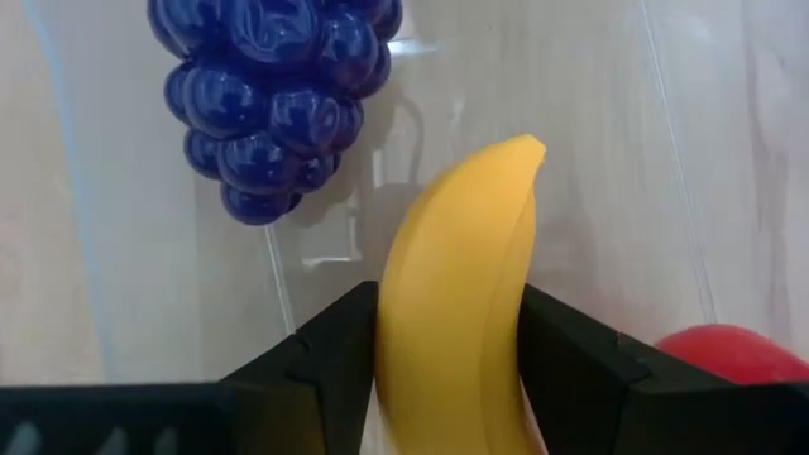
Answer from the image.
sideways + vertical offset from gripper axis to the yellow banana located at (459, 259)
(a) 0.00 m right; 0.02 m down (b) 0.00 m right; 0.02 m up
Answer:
b
